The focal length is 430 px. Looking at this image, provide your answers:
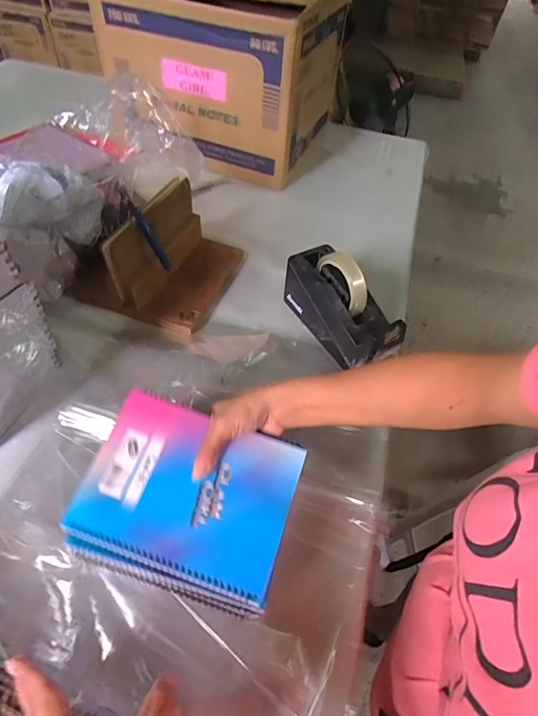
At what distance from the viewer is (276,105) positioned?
0.779 m

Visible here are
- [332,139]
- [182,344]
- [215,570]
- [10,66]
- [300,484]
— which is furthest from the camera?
[10,66]

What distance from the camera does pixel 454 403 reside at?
15.01 inches

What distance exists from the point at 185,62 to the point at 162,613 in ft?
2.856

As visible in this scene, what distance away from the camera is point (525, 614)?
0.716 ft

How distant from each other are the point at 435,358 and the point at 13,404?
1.565 feet

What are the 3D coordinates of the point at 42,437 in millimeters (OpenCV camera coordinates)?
(-273, 96, 514)

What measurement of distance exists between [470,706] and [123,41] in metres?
1.017

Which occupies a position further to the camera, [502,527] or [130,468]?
[130,468]

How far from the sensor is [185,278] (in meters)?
0.675

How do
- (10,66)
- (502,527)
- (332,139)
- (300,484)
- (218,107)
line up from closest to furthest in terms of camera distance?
1. (502,527)
2. (300,484)
3. (218,107)
4. (332,139)
5. (10,66)

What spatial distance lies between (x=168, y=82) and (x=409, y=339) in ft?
4.187

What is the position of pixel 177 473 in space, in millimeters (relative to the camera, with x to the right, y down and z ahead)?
(-91, 115, 425)

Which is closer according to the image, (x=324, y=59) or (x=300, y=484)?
(x=300, y=484)

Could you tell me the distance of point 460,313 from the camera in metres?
1.822

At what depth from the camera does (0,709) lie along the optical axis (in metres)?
0.307

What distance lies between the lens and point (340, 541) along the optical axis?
0.463 meters

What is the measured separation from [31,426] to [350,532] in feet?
1.310

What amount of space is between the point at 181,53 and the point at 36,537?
2.663ft

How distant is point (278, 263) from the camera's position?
0.754m

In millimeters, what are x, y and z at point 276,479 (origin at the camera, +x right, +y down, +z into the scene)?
(7, 124, 432)

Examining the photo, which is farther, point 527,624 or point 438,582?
point 438,582

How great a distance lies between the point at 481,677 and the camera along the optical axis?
231 mm
